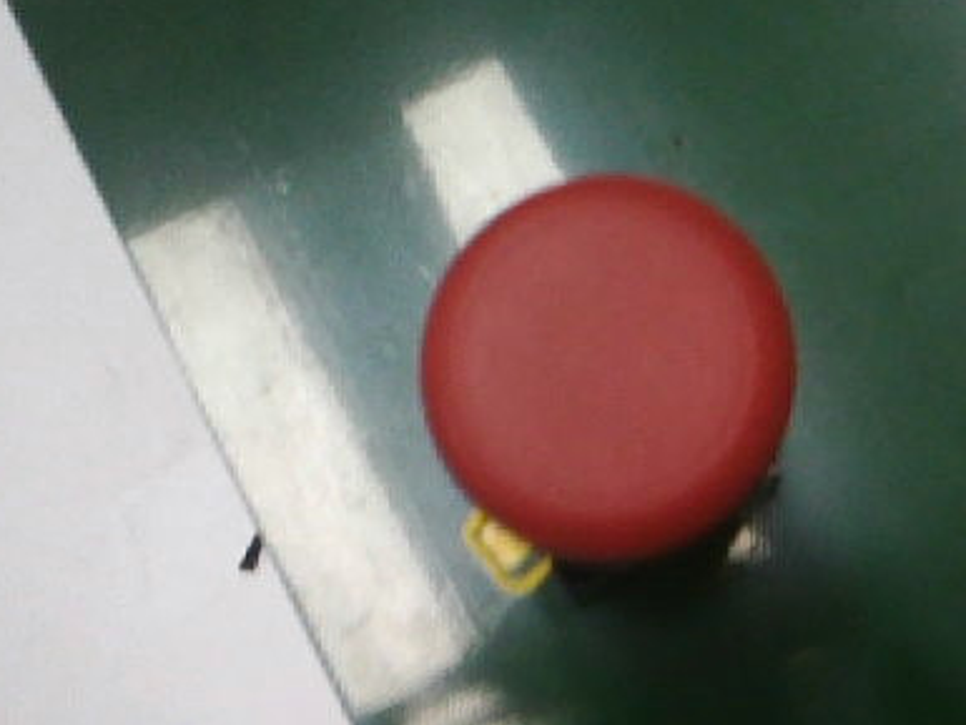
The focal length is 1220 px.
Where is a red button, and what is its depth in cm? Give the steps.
Location: (610, 354)
Edges: (477, 502), (743, 236)
Apparent size = √((743 − 477)² + (502 − 236)²) = 376 px
True size ≈ 2.6 cm
Depth = focal length × true size ÷ apparent size = 1220 × 2.6 ÷ 376 = 8.4 cm
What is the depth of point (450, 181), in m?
0.202
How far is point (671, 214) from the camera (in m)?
0.082
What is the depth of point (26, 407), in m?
0.280
